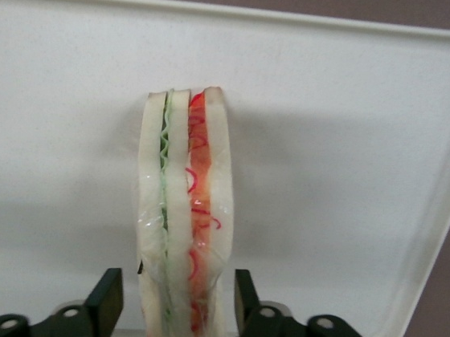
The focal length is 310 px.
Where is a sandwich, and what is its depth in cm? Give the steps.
Location: (184, 226)
Edges: (137, 228), (233, 228)
Apparent size = 233 − 137 = 96 px
Real size ≈ 4.4 cm
Depth = focal length × real size ÷ apparent size = 310 × 4.4 ÷ 96 = 14.2 cm
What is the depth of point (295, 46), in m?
0.189
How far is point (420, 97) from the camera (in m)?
0.204
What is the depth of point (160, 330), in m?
0.141
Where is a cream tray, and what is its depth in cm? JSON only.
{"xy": [39, 147], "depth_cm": 20.4}
